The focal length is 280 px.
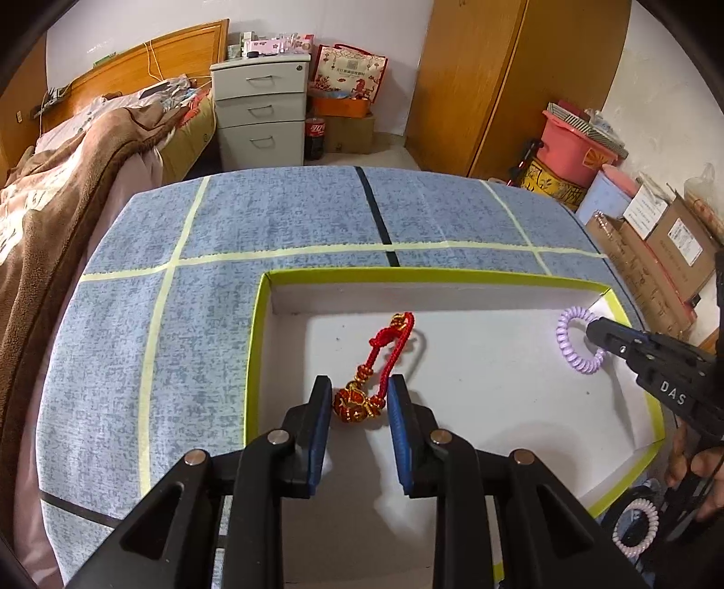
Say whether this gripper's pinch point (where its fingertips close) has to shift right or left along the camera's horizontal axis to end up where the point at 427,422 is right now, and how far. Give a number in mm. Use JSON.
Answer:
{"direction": "right", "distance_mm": 22}

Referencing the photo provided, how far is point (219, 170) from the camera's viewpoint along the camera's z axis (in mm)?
1060

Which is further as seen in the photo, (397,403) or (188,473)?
(397,403)

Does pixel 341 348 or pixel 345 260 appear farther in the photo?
pixel 345 260

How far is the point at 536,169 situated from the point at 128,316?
1175 mm

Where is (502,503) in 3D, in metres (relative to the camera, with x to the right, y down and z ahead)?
(0.039, 0.051, 0.054)

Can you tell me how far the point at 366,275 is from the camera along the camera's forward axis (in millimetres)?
141

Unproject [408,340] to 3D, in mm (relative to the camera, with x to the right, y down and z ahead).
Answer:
(29, 16, 154)

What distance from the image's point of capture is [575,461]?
0.116m

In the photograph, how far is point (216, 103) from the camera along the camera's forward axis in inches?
30.46

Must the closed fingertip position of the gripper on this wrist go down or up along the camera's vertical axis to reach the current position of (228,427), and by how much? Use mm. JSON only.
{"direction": "down", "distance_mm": 20}

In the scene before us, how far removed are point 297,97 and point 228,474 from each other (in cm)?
122.1

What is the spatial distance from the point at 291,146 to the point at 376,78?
1.952 ft

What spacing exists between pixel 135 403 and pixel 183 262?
0.102m

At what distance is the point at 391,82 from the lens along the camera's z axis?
117.5 centimetres

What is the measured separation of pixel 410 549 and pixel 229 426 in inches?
4.07

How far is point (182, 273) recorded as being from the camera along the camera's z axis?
16.0cm

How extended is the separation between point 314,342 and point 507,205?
0.883 ft

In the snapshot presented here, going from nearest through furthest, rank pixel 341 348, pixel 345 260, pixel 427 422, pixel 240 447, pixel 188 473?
1. pixel 188 473
2. pixel 427 422
3. pixel 240 447
4. pixel 341 348
5. pixel 345 260

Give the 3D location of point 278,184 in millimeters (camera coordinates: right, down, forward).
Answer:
(-73, -117, 229)

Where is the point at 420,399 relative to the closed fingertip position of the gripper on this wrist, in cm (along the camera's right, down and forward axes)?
(3.2, 0.9, 0.4)

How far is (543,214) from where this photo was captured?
280 mm

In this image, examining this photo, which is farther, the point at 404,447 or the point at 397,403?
the point at 397,403

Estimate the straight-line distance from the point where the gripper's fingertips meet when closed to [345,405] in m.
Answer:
0.012

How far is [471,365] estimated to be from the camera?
0.149m

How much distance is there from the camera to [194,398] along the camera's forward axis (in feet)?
0.387

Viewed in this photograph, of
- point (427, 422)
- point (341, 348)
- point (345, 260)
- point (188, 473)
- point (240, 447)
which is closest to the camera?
point (188, 473)
